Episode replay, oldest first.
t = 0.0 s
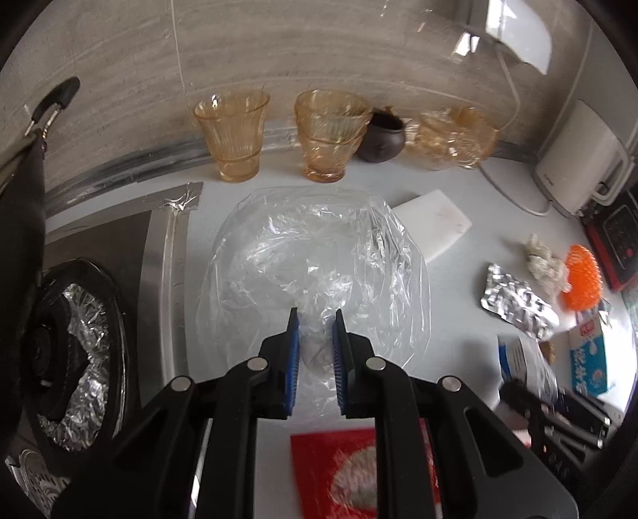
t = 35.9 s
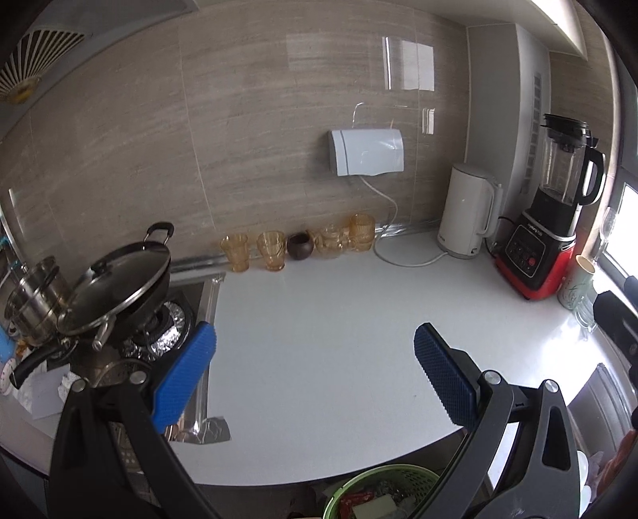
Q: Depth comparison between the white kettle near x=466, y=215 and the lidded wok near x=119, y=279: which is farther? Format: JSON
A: {"estimate": "white kettle"}
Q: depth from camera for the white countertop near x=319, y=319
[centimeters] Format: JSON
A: {"estimate_cm": 50.5}
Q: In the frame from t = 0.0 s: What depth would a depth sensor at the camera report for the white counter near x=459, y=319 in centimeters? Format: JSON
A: {"estimate_cm": 19.0}
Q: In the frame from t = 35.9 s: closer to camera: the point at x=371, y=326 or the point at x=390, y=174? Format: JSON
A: {"estimate": "point at x=371, y=326"}
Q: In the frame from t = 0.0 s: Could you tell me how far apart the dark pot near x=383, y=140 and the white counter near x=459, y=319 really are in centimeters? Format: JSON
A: {"estimate_cm": 20.9}
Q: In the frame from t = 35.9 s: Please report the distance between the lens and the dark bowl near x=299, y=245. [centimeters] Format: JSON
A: {"estimate_cm": 64.0}
